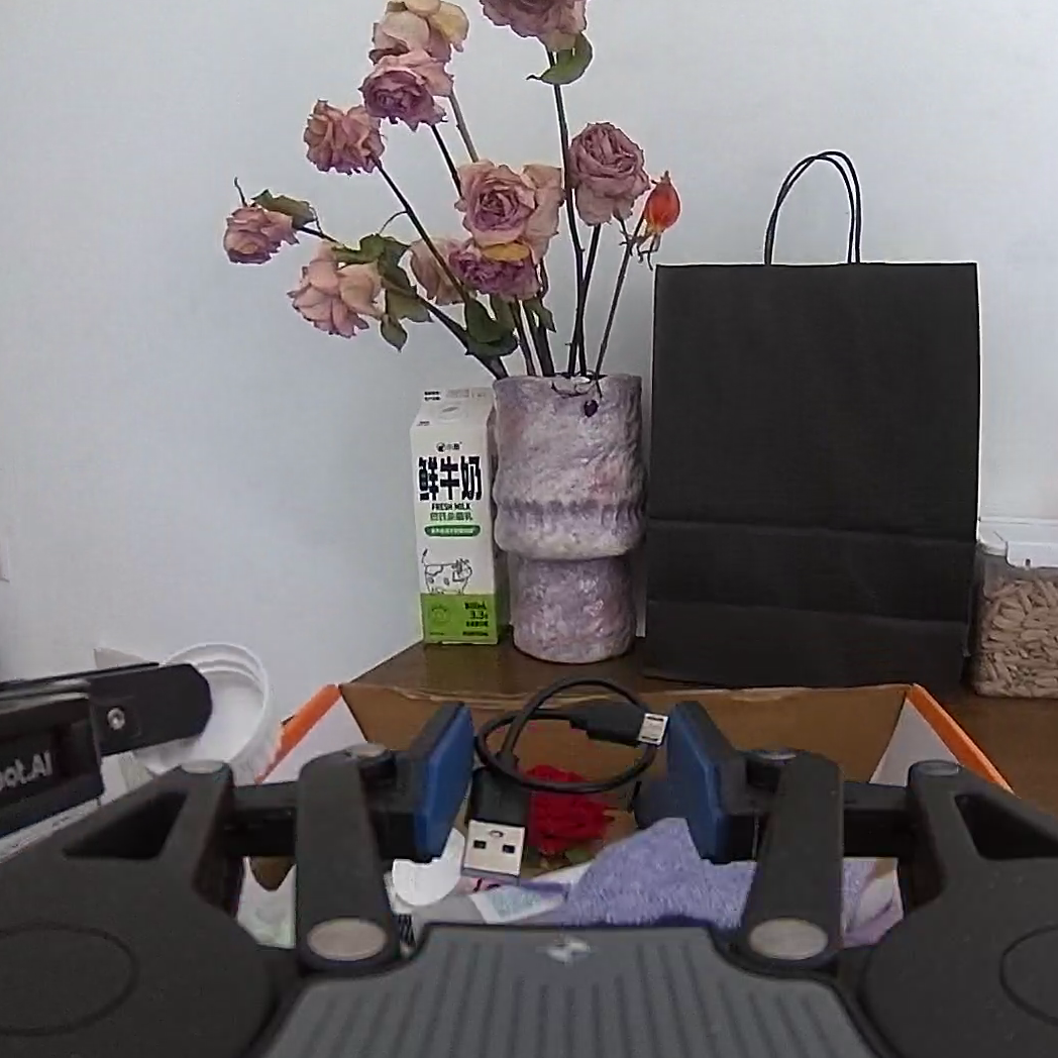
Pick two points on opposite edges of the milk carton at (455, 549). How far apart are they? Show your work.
Actual span: about 23.4 cm
Opposite edges: (449, 389), (460, 644)
Apparent span = sqrt((460 - 449)^2 + (644 - 389)^2) = 255 px
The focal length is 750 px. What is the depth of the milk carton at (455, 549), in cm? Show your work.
Depth = focal length * actual span / apparent span = 750 * 23.4 / 255 = 68.8 cm
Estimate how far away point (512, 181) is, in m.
0.468
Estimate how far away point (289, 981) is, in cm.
5.0
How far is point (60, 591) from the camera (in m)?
1.127
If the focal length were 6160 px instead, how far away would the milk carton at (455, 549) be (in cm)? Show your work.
Depth = focal length * actual span / apparent span = 6160 * 23.4 / 255 = 565.3 cm
